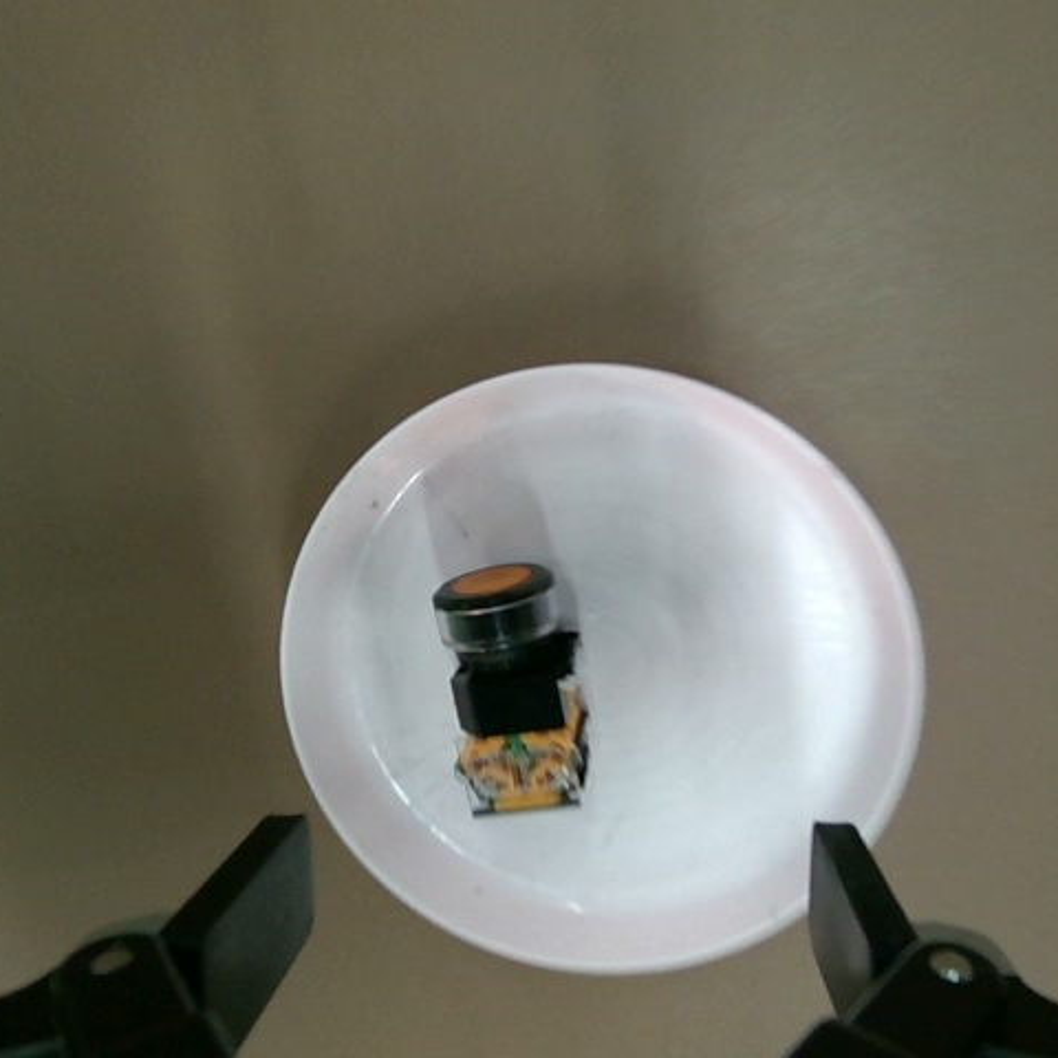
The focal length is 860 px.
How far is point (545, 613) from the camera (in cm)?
23.3
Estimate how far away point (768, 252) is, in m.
0.235
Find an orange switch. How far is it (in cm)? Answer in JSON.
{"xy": [503, 695], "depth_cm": 23.3}
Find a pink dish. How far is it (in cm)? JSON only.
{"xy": [794, 662], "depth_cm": 25.0}
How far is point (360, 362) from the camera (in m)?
0.249
